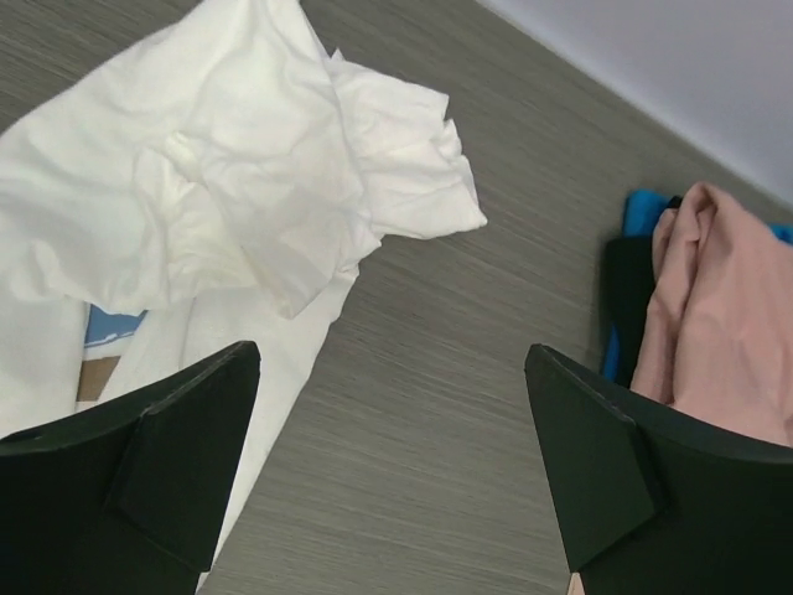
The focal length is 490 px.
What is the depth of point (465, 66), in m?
0.384
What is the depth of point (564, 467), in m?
0.118
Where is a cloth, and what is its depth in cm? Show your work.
Position in the image: (211, 185)
Edge pixels: (34, 112), (320, 344)
Apparent size = √((320 − 34)² + (344 − 112)²) = 368 px
Real size ≈ 21.3 cm
Depth = focal length × real size ÷ apparent size = 490 × 21.3 ÷ 368 = 28.4 cm
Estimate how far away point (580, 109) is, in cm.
42.0
